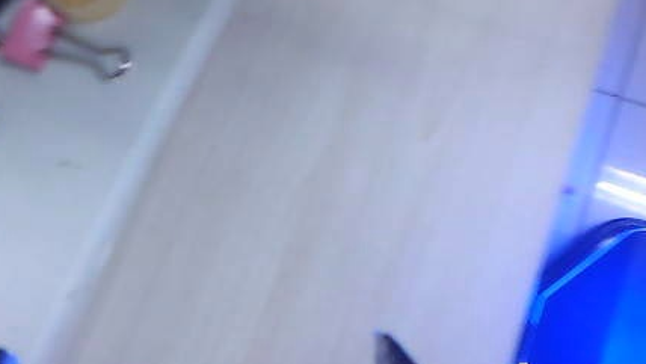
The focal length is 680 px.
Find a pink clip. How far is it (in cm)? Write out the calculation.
Pixel: (33, 30)
Endpoints: (18, 66), (46, 5)
Size in pixels = sqrt((46 - 18)^2 + (66 - 5)^2) = 67 px
Physical size: about 2.6 cm
Depth = focal length * physical size / size in pixels = 680 * 2.6 / 67 = 26.4 cm
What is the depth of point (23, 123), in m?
0.267
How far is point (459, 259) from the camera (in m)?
0.280
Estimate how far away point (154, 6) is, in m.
0.272
